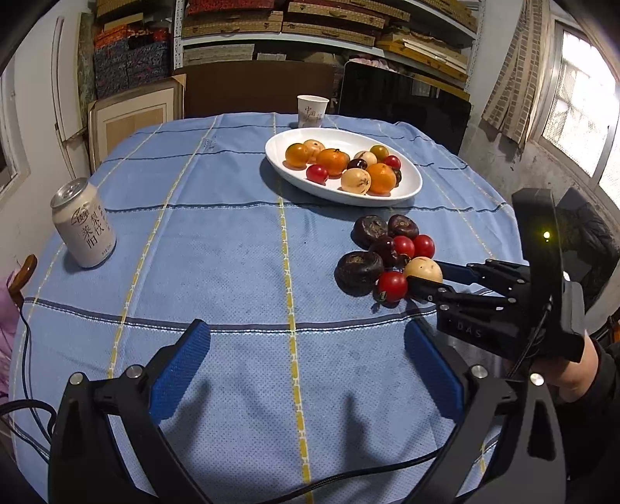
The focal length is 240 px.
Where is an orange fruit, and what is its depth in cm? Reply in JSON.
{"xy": [298, 154], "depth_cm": 33.1}
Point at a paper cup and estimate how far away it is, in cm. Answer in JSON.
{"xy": [310, 107], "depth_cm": 45.3}
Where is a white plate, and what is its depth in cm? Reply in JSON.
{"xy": [349, 142], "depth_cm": 43.5}
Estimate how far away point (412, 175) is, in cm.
35.9
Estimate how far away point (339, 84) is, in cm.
109.7
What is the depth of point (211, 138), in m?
0.436
